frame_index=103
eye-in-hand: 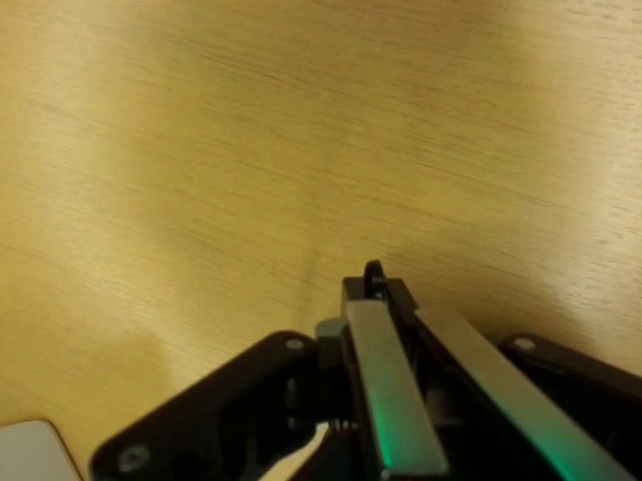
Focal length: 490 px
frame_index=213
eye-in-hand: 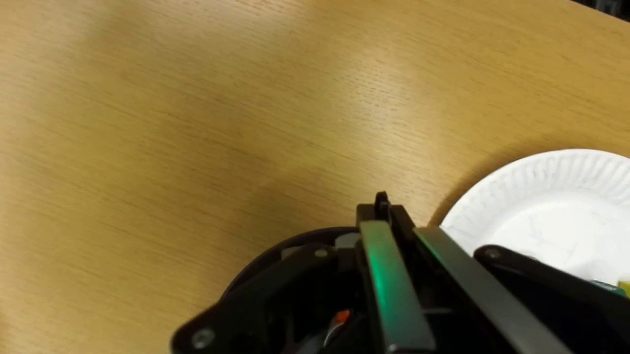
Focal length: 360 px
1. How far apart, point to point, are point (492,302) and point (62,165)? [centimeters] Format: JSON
{"result_cm": 30}
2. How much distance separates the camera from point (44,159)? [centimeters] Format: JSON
{"result_cm": 27}
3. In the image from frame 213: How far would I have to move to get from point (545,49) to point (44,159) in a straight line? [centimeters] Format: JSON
{"result_cm": 39}
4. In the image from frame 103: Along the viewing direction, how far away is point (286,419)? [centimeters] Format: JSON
{"result_cm": 12}
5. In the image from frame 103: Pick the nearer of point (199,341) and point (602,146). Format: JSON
{"result": "point (602,146)"}
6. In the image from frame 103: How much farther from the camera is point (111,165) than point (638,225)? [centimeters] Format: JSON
{"result_cm": 6}
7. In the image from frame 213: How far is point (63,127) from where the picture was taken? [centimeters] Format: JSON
{"result_cm": 27}
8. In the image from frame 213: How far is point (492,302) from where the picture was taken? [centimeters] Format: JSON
{"result_cm": 9}
